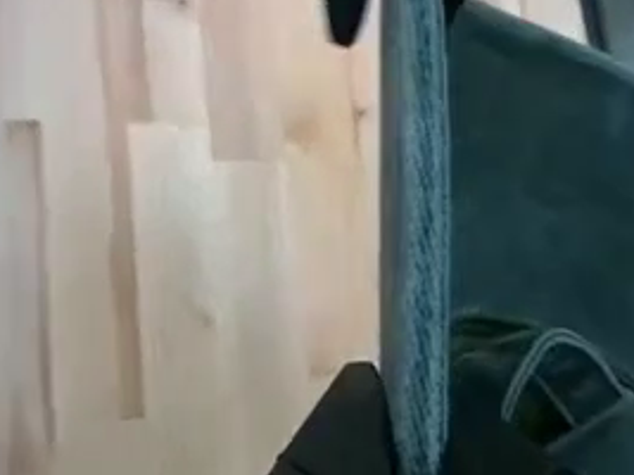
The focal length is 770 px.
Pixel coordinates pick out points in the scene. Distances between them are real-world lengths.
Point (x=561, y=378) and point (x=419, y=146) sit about 9.9 centimetres from each other.
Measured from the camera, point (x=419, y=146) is 9.1 centimetres away.
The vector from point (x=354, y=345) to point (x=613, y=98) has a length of 26.8 centimetres.
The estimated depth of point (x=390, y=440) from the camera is 8.1 centimetres.
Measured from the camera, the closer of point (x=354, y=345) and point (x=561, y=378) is point (x=561, y=378).
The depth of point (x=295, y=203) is 43.8 centimetres.
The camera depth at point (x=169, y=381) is 39.0 centimetres.
